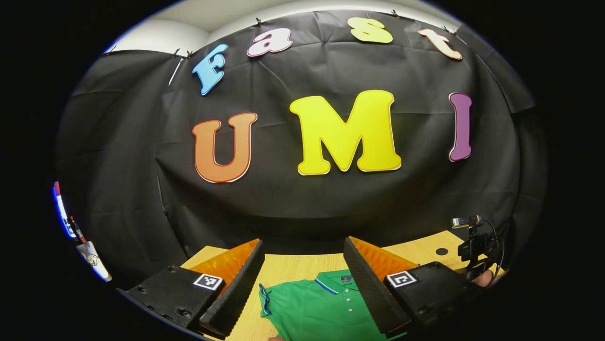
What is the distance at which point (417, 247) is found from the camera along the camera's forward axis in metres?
0.374

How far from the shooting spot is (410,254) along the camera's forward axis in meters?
0.345
